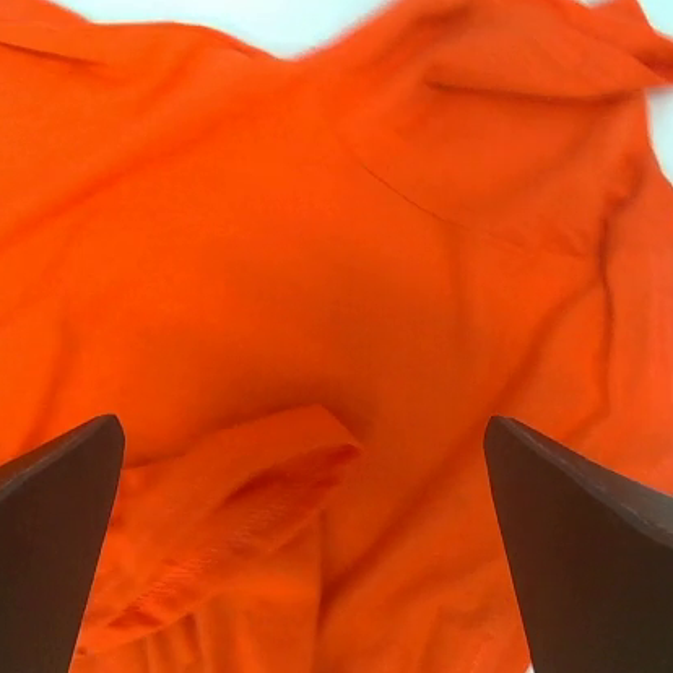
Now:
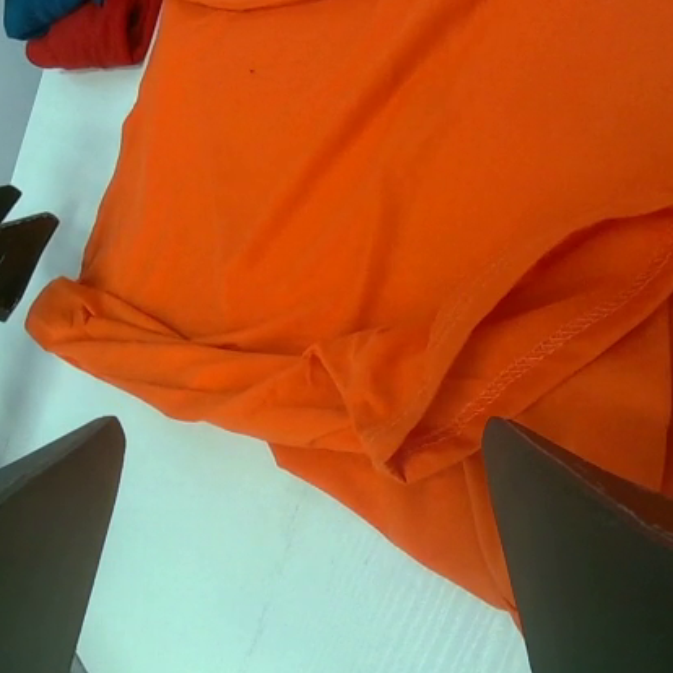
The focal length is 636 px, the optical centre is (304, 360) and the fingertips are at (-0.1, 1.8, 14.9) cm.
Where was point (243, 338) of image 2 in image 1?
out of view
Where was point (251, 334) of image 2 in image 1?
out of view
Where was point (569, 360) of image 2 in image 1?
[249, 555]
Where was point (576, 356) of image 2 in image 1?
[254, 553]
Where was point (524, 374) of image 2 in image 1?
[211, 564]
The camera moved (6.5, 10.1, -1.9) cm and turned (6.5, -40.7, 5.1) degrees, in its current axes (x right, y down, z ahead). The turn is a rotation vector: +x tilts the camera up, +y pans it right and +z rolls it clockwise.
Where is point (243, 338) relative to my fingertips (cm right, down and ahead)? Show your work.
Same point in image 1: out of view, so can't triangulate
Depth by eye ≈ 36.4 cm
Right of the camera = (x - centre x) · depth / focal length = (243 - 304) · 36.4 / 636 = -3.5 cm
Down from the camera = (y - centre y) · depth / focal length = (338 - 360) · 36.4 / 636 = -1.3 cm
Offset = (right, down, depth) - fingertips = (-3.5, -1.3, 36.4) - (-0.1, 1.8, 14.9) = (-3.4, -3.1, 21.5) cm
If I closed now, would that point be between the fingertips? no
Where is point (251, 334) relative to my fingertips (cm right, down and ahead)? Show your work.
Same point in image 1: out of view, so can't triangulate
Depth by eye ≈ 36.0 cm
Right of the camera = (x - centre x) · depth / focal length = (251 - 304) · 36.0 / 636 = -3.0 cm
Down from the camera = (y - centre y) · depth / focal length = (334 - 360) · 36.0 / 636 = -1.5 cm
Offset = (right, down, depth) - fingertips = (-3.0, -1.5, 36.0) - (-0.1, 1.8, 14.9) = (-2.9, -3.3, 21.1) cm
If I closed now, would that point be between the fingertips? no
